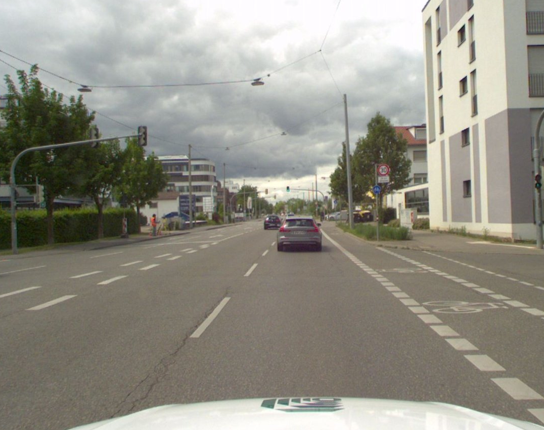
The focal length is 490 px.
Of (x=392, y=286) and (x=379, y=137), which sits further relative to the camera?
(x=379, y=137)

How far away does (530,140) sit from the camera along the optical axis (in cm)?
2162

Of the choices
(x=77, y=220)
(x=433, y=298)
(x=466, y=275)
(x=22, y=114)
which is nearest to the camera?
(x=433, y=298)

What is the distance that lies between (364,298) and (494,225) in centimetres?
1772

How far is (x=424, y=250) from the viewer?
19065 mm

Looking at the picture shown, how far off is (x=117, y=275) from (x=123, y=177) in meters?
27.1

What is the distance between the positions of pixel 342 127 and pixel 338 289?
3201 centimetres

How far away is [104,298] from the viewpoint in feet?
30.4

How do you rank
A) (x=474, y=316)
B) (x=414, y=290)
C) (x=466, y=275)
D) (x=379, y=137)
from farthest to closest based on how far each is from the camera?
(x=379, y=137) > (x=466, y=275) > (x=414, y=290) > (x=474, y=316)

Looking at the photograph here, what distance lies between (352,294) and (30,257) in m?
17.4

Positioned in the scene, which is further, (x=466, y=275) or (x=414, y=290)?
(x=466, y=275)

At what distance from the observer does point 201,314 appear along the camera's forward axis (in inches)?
300

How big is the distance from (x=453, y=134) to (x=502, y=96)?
6.77 m

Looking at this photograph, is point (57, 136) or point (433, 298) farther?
point (57, 136)

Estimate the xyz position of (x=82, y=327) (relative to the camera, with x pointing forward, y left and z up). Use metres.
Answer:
(6.79, 2.54, -1.50)

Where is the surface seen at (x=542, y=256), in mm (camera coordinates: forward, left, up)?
(15442, -8759, -1323)

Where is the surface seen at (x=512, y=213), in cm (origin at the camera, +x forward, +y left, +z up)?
(2168, -1095, 8)

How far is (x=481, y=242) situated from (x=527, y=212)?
274 centimetres

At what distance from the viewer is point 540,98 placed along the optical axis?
2164 centimetres

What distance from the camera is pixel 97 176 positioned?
3503 centimetres

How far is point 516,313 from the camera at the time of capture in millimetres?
6955

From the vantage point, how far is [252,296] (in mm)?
9082

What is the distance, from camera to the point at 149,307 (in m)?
8.20
